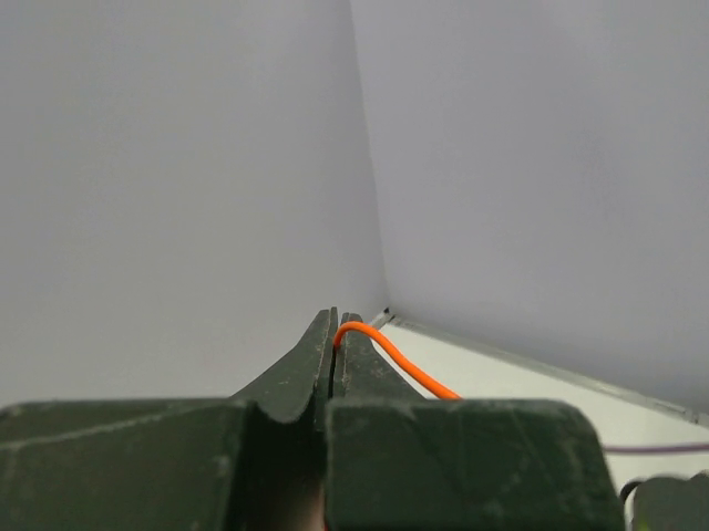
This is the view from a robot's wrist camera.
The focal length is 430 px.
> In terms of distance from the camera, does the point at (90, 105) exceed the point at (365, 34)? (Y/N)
N
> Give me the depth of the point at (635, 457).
666mm
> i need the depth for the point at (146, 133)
563mm
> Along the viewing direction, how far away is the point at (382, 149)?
925mm
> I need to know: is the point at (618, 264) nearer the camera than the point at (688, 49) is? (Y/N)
N
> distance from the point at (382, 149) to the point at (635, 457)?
715mm
